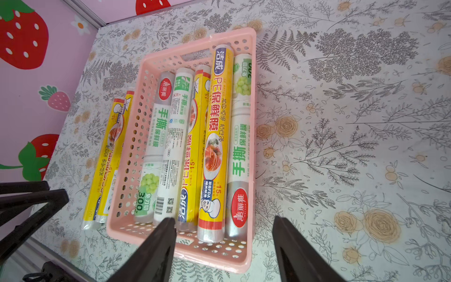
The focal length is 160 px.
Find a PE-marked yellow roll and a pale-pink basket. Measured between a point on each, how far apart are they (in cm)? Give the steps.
PE-marked yellow roll: at (210, 228), depth ~ 22.2 cm
Pale-pink basket: at (227, 256), depth ~ 20.3 cm
Offset in the image plane ~ 3.3 cm
Depth offset = 22.2 - 20.3 = 1.9 cm
Straight-line distance = sqrt(offset in the image plane**2 + depth offset**2) = sqrt(3.3**2 + 1.9**2) = 3.8 cm
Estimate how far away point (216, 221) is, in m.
0.224
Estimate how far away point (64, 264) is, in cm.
39.4
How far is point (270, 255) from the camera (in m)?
0.252
